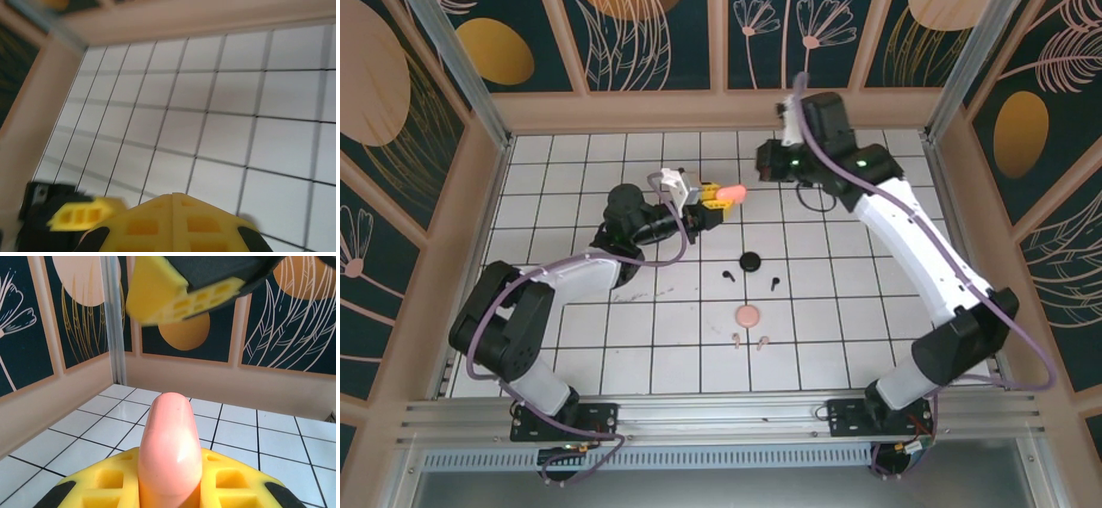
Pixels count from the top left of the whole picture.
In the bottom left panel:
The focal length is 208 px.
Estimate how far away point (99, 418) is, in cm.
56.5
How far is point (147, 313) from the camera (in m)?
0.115
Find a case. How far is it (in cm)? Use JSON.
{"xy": [171, 424], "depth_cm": 7.3}
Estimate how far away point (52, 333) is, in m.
0.535
